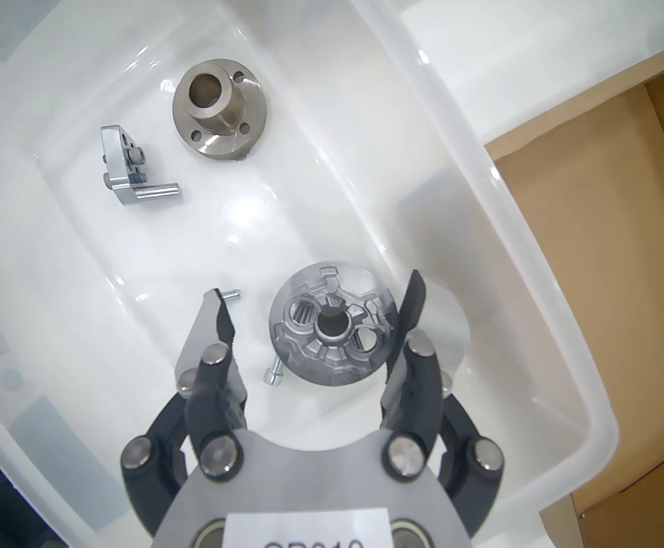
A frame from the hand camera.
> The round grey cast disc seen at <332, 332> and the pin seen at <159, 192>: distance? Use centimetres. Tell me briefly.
It's about 13.7 centimetres.
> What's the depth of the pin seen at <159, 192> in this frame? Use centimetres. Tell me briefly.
It's 15.1 centimetres away.
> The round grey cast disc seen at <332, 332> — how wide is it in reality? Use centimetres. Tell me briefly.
5.6 centimetres or so.
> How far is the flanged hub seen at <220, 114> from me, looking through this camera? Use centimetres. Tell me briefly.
About 13.7 centimetres.
